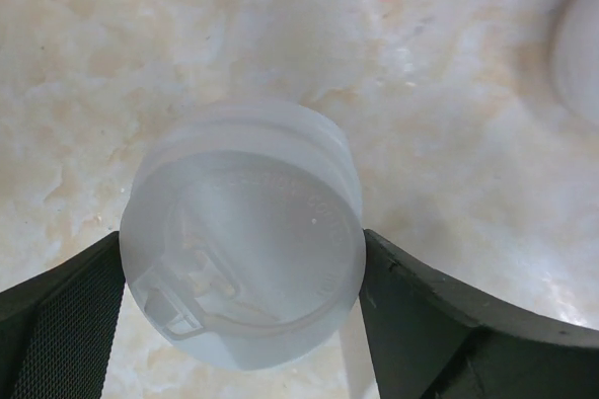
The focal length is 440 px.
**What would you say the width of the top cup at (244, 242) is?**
7.1 cm or so.

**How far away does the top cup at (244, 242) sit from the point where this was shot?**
Approximately 12.3 cm.

